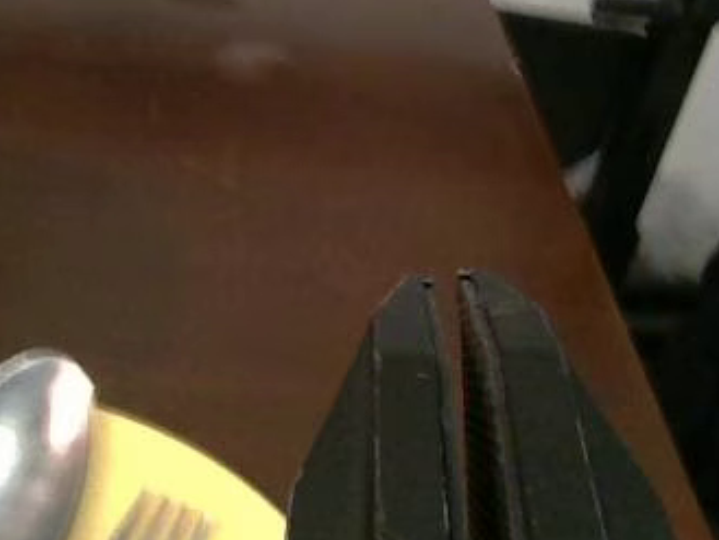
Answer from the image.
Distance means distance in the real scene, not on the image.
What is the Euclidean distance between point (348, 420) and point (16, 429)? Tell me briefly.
Close to 15.2 centimeters.
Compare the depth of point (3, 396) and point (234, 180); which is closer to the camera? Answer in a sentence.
Point (3, 396) is closest.
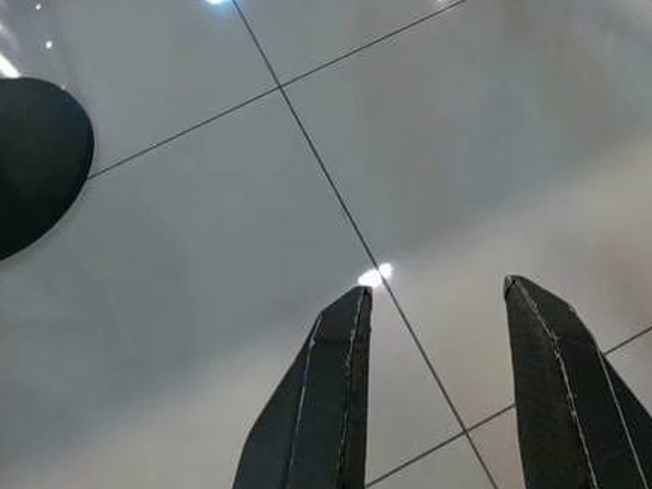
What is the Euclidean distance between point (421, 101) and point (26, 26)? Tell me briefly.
Close to 67.8 centimeters.
